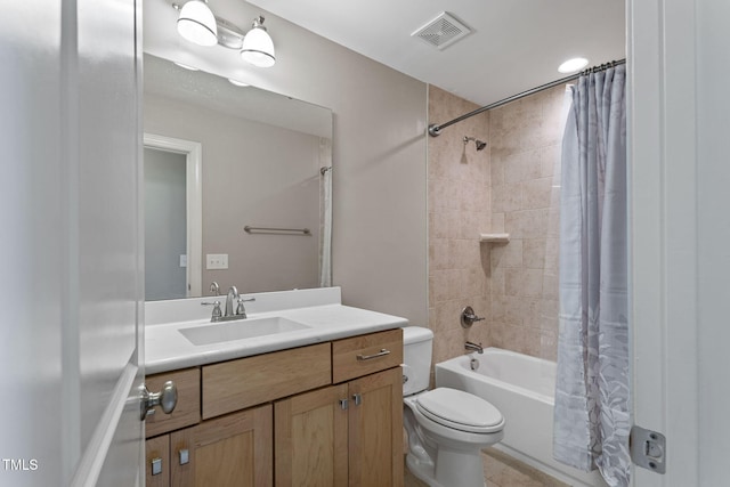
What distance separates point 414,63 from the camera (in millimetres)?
2104

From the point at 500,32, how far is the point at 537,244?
1.45 m

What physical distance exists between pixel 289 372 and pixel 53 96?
3.34ft

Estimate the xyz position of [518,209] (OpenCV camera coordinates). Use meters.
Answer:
(1.20, -0.27, 2.62)

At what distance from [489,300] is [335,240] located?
1.55 meters

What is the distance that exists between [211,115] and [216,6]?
496mm

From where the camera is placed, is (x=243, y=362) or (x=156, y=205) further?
(x=156, y=205)

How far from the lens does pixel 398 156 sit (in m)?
2.17

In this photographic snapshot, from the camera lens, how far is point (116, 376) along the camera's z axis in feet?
1.36

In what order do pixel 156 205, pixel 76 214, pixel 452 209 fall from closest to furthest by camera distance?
pixel 76 214
pixel 156 205
pixel 452 209

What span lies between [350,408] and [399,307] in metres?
0.95

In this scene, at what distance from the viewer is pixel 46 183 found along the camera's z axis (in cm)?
23

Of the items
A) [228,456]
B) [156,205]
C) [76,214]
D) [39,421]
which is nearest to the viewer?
[39,421]

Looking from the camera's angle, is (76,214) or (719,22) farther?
(719,22)

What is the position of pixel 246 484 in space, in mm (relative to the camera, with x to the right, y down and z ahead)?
(-359, 732, 1016)

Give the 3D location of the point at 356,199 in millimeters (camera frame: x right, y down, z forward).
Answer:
(-50, -261, 1957)

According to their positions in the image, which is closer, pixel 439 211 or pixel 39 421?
pixel 39 421

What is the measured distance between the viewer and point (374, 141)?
2.06 meters

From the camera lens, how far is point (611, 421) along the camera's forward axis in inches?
59.2

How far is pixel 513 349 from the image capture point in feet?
8.50

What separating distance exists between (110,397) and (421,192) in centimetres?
209

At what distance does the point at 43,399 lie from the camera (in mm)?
212

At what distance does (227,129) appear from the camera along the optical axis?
154cm
